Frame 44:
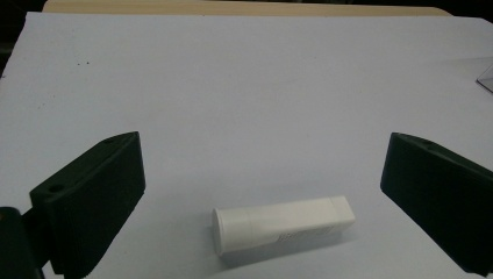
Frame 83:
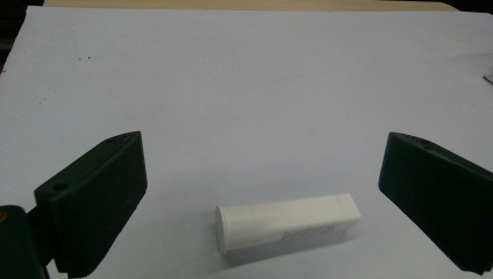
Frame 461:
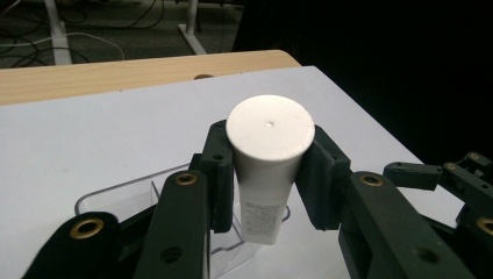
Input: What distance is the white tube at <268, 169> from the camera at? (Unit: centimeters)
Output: 8.9
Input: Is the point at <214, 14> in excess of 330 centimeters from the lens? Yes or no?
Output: No
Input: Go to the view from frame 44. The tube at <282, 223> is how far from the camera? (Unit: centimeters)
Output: 15.2
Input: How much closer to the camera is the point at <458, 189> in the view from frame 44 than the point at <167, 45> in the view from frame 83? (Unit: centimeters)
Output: 21.2
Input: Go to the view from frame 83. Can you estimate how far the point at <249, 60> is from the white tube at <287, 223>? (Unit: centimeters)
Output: 19.7
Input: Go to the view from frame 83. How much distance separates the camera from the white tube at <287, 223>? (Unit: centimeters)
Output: 14.8
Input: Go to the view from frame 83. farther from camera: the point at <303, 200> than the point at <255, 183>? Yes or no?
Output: No
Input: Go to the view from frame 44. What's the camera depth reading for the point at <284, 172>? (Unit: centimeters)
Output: 20.2
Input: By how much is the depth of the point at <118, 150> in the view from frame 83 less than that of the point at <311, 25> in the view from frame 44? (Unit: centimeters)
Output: 30.4
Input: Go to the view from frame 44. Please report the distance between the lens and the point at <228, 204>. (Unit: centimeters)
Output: 17.8
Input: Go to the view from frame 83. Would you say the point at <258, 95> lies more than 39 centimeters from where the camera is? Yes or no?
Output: No
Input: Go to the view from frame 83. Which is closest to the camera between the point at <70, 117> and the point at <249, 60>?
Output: point at <70, 117>
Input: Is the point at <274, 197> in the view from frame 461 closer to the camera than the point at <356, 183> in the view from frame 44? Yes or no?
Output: Yes
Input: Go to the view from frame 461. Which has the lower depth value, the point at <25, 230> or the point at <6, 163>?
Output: point at <25, 230>
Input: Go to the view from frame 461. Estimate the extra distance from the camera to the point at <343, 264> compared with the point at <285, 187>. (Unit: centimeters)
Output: 16.3
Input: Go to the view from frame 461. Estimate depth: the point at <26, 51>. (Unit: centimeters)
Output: 120.7
